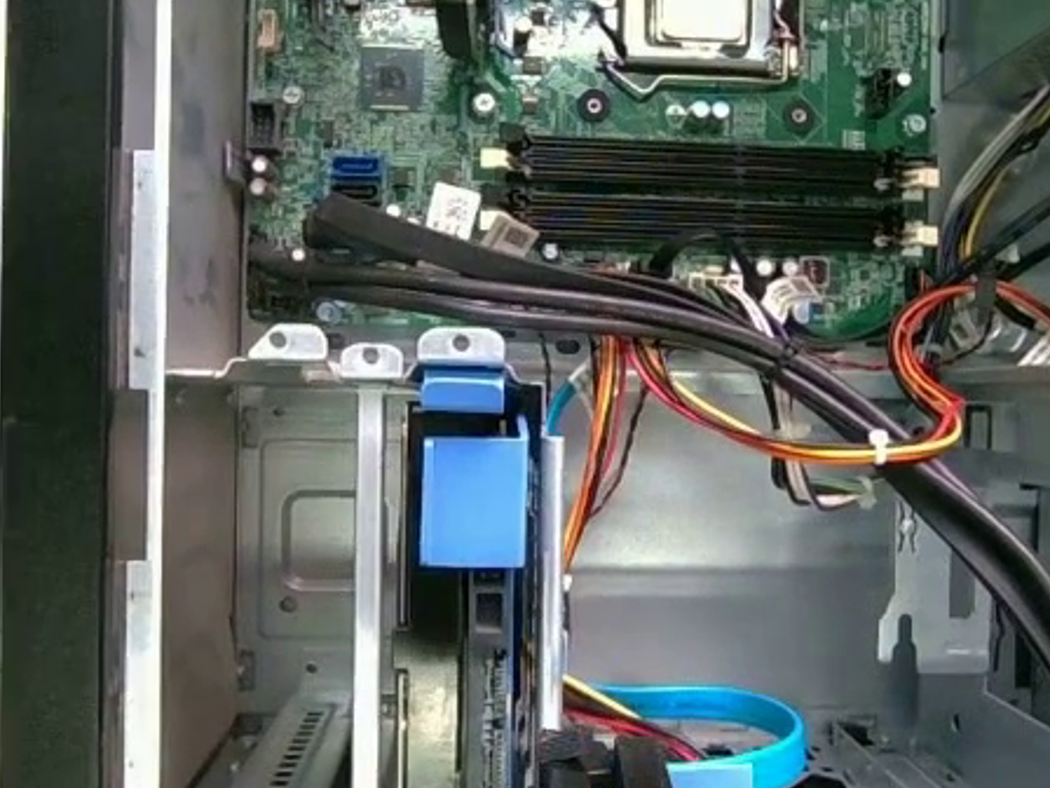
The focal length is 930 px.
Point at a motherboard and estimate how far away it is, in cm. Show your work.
Location: (575, 48)
Edges: (250, 78), (929, 83)
Size in the image = √((929 - 250)² + (83 - 78)²) = 679 px
Real size ≈ 24.5 cm
Distance = focal length · real size / size in the image = 930 · 24.5 / 679 = 33.6 cm
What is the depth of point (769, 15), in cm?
32.9
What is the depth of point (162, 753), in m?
0.175
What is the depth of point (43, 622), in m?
0.163
